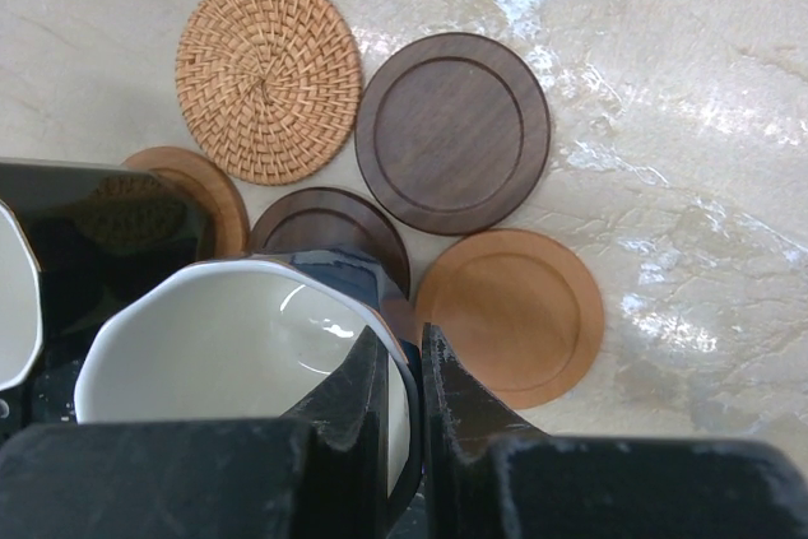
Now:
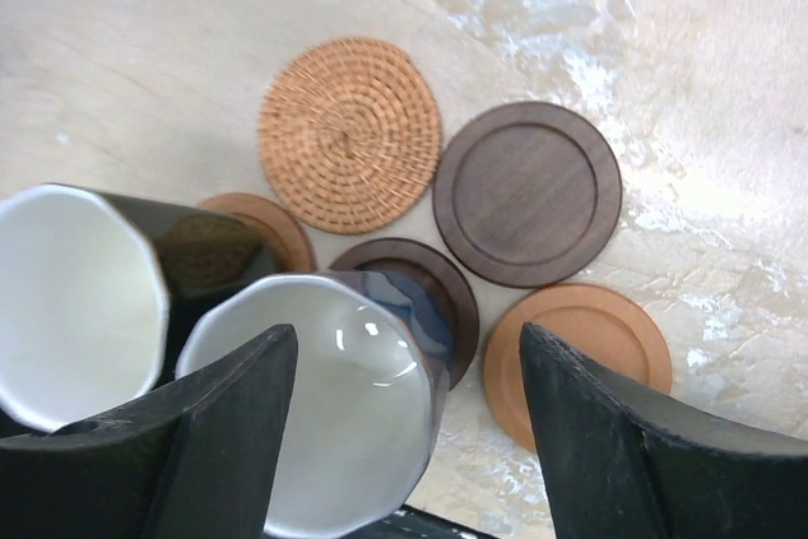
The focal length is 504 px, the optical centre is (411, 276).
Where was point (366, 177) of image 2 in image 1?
[287, 125]
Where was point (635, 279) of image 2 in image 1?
[567, 222]
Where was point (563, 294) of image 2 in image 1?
[492, 241]
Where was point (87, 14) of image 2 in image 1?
out of view
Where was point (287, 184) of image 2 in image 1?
[210, 135]
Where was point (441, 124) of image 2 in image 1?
[360, 62]
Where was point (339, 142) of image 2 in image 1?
[257, 88]
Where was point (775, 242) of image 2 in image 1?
[715, 178]
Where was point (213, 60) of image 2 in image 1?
[124, 3]
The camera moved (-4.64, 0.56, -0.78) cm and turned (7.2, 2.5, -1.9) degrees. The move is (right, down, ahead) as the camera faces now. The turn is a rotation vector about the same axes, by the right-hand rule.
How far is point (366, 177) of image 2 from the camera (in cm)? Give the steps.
Match in image 1: (287, 125)
Lens distortion: small
Corrected for the turn = (287, 125) rotated by (-7.2, -2.5, 1.9) degrees = (271, 186)
Shift in x = 271 - 366 = -95 px
Pixels from centre = 271 - 411 = -140 px
Depth = (focal length * move right - pixels from centre * move ahead) / shift = (504 * (-4.64) - (-140) * (-0.78)) / (-95) = (-2338.56 - 109.2) / (-95) = -2447.76 / (-95) = 25.8 cm
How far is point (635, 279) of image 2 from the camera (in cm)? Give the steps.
Match in image 1: (567, 222)
Lens distortion: small
Corrected for the turn = (567, 222) rotated by (-7.2, -2.5, 1.9) degrees = (543, 291)
Shift in x = 543 - 635 = -92 px
Pixels from centre = 543 - 411 = 132 px
Depth = (focal length * move right - pixels from centre * move ahead) / shift = (504 * (-4.64) - 132 * (-0.78)) / (-92) = (-2338.56 - (-102.96)) / (-92) = -2235.6 / (-92) = 24.3 cm
